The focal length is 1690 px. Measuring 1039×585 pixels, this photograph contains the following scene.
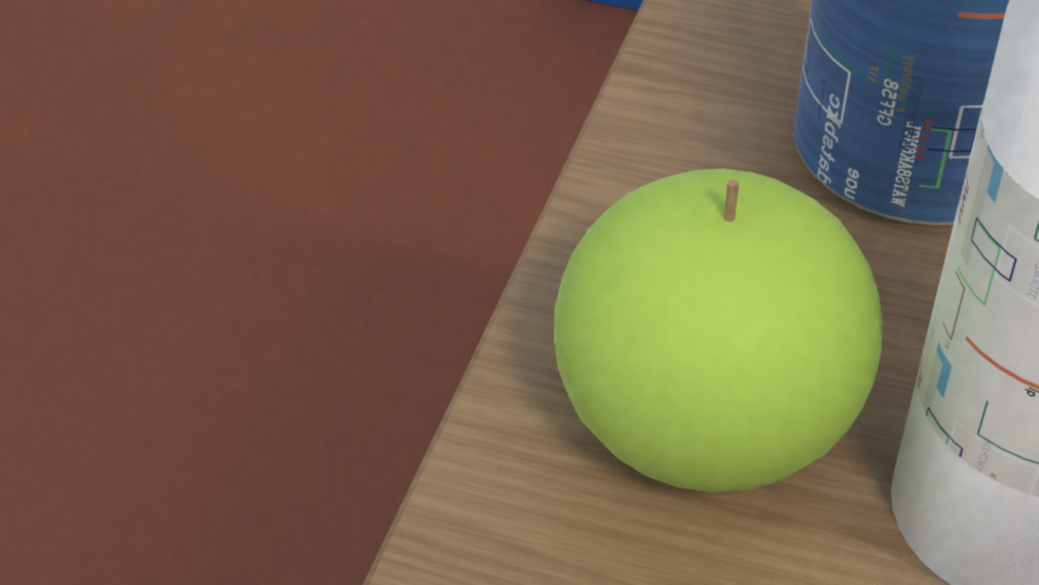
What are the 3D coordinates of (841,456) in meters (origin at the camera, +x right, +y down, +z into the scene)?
(0.080, 0.040, 0.417)

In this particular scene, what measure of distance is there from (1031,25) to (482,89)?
1.498m

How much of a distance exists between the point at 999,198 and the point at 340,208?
135.7 centimetres

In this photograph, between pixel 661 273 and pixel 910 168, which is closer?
pixel 661 273

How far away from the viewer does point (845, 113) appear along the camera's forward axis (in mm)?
462

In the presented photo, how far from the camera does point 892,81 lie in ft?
1.456

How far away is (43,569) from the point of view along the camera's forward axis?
4.415 feet

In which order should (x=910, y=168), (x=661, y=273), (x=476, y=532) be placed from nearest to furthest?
(x=661, y=273) < (x=476, y=532) < (x=910, y=168)

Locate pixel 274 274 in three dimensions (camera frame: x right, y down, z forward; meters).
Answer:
(-0.230, -0.017, 1.586)

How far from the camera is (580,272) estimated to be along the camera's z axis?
1.262 ft

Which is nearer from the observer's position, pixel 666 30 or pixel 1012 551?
pixel 1012 551

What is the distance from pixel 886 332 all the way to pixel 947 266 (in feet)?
0.311

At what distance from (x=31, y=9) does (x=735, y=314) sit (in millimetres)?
1668

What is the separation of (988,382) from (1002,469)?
0.023 metres

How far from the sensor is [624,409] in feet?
1.228

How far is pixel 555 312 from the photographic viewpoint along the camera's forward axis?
1.299 feet

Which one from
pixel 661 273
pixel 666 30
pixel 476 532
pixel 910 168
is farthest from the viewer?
pixel 666 30

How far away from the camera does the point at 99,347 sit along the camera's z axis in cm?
151.8

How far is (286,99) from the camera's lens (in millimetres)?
1774

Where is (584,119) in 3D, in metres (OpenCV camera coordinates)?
(0.067, -0.179, 1.750)

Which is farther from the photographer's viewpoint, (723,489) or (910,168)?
(910,168)

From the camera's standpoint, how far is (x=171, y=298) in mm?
1563

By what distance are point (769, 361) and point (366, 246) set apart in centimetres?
126.8
